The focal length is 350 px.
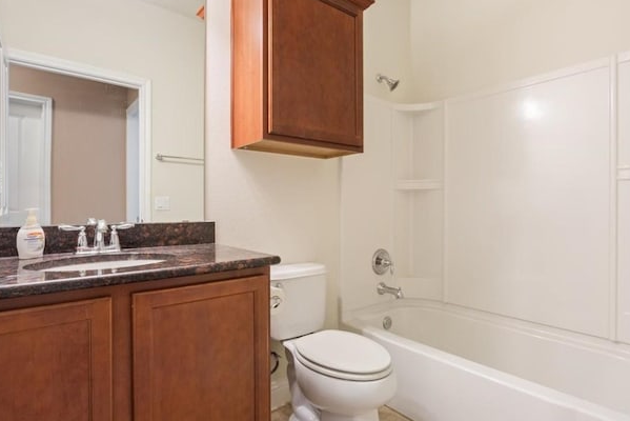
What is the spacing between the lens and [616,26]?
1.73 m

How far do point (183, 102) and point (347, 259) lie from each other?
1.27 metres

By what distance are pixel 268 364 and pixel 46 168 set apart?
109cm

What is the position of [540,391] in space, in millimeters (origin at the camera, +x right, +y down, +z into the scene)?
(848, 679, 1319)

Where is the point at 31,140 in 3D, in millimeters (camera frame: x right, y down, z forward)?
(-1044, -257, 1272)

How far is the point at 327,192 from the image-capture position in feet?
6.93

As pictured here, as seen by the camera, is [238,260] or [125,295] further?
[238,260]

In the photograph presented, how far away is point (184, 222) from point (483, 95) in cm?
191

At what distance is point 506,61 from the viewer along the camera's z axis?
2.13m

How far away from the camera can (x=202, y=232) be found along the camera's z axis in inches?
62.8

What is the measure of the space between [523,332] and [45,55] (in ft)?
8.51

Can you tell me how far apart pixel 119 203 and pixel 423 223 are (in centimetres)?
191

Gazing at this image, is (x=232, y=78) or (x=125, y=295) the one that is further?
(x=232, y=78)

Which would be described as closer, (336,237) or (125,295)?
(125,295)

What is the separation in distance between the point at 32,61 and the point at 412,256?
2332 mm

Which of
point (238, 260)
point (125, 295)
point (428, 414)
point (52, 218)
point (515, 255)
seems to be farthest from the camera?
point (515, 255)

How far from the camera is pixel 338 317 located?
214 centimetres

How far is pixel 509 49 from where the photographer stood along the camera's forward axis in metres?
2.12

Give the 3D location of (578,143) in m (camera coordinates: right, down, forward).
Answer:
(1.37, -0.35, 1.80)

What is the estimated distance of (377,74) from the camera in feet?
7.79

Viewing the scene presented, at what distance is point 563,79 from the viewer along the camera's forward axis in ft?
6.05

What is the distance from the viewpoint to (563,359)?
5.89 ft

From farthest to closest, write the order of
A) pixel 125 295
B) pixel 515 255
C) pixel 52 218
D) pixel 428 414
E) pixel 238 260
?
1. pixel 515 255
2. pixel 428 414
3. pixel 52 218
4. pixel 238 260
5. pixel 125 295
